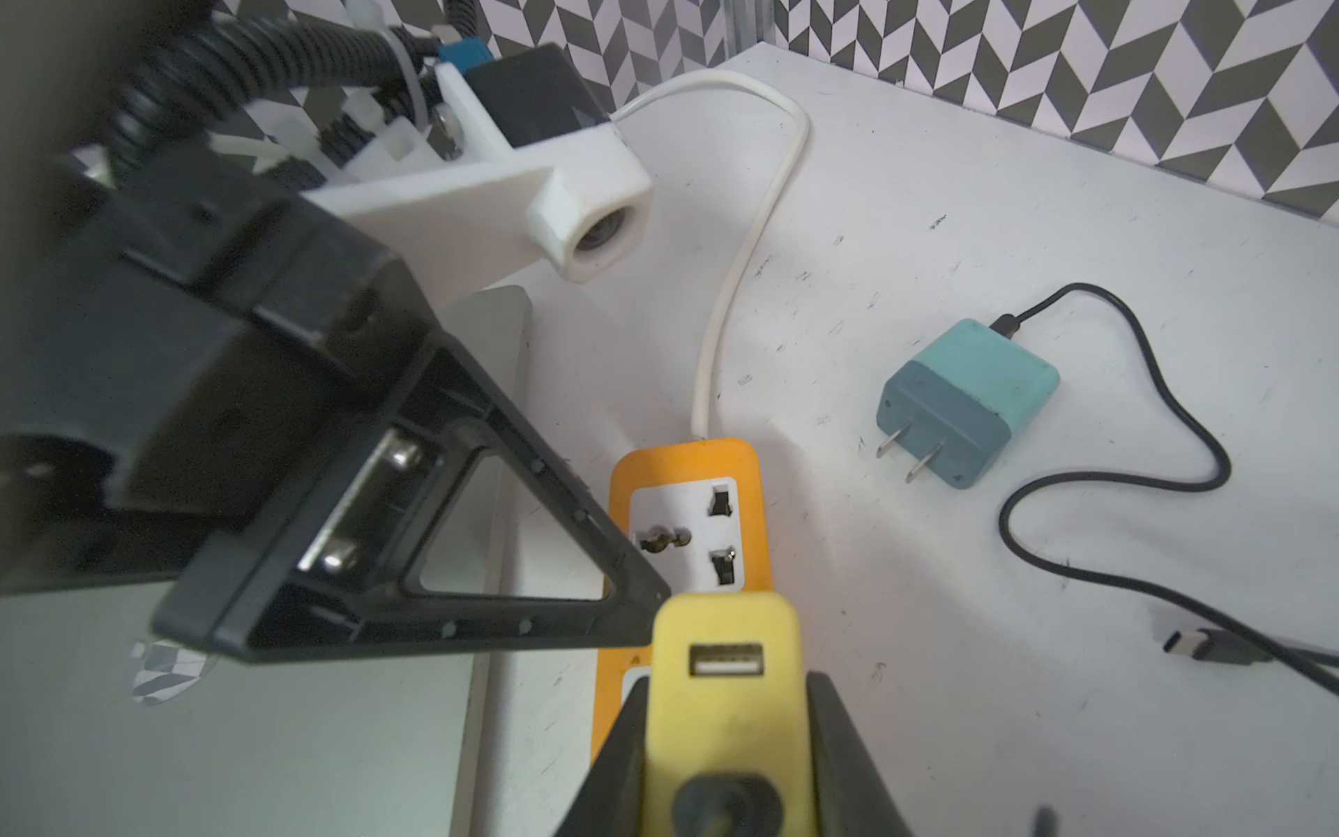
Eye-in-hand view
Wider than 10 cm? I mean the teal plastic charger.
No.
